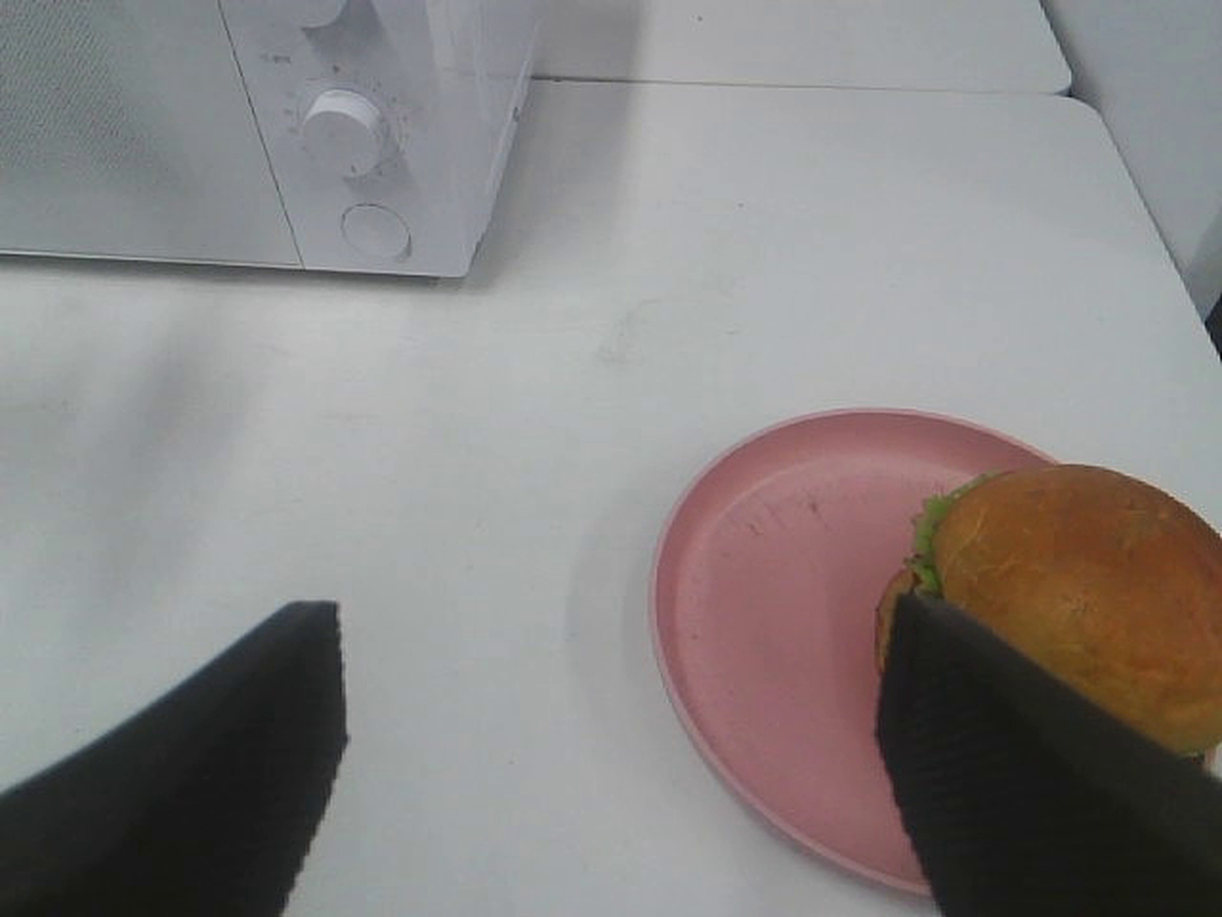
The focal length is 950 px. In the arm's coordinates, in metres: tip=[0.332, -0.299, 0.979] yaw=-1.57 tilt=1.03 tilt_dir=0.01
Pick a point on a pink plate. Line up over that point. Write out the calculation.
Pink plate: pixel (764, 612)
Where the gripper would land: below the picture
Error right in the picture ≈ 0.068 m
Error up in the picture ≈ 0.133 m
Picture right, in the arm's axes = (cos(yaw), sin(yaw)) = (cos(-1.57), sin(-1.57)) = (0.001, -1.000)
Picture up, in the arm's axes = (-sin(yaw), cos(yaw)) = (1.000, 0.001)
Move = error right × picture right + error up × picture up = 0.068 × (0.001, -1.000) + 0.133 × (1.000, 0.001) = (0.133, -0.068) m
Goal = tip + move = (0.332, -0.299) + (0.133, -0.068) = (0.465, -0.367) m
Distance to move = √(0.133² + (-0.068)²) = 0.149 m
Lined up already (within 0.02 m)? 0.149 ≥ 0.02, so no
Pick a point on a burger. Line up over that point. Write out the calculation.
Burger: pixel (1079, 575)
Where the gripper would land: below the picture
Error right in the picture ≈ 0.147 m
Error up in the picture ≈ 0.094 m
Picture right, in the arm's axes = (cos(yaw), sin(yaw)) = (cos(-1.57), sin(-1.57)) = (0.001, -1.000)
Picture up, in the arm's axes = (-sin(yaw), cos(yaw)) = (1.000, 0.001)
Move = error right × picture right + error up × picture up = 0.147 × (0.001, -1.000) + 0.094 × (1.000, 0.001) = (0.094, -0.147) m
Goal = tip + move = (0.332, -0.299) + (0.094, -0.147) = (0.426, -0.446) m
Distance to move = √(0.094² + (-0.147)²) = 0.174 m
Lined up already (within 0.02 m)? 0.174 ≥ 0.02, so no
